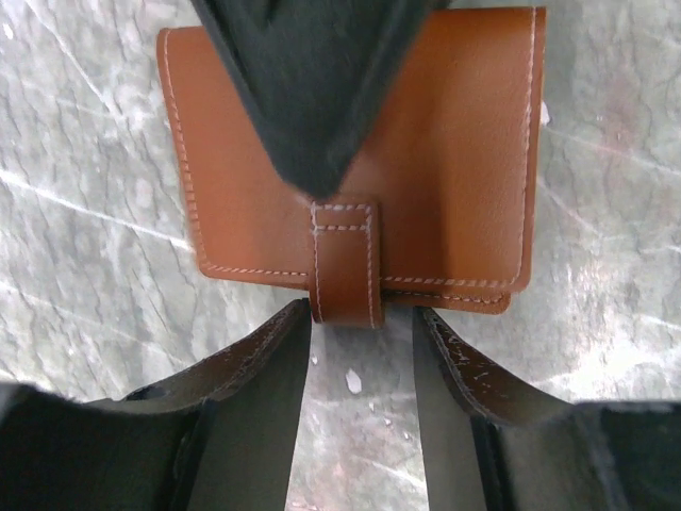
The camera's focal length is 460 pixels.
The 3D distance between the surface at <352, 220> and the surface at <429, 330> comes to thirty-six millimetres.
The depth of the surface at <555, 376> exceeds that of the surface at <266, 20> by sixty-eight millimetres.
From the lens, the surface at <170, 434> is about fifty-one millimetres away.
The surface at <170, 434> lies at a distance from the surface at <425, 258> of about eighty-eight millimetres.
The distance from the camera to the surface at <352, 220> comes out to one hundred twenty-five millimetres.
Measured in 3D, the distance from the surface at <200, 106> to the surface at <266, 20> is sixty millimetres.
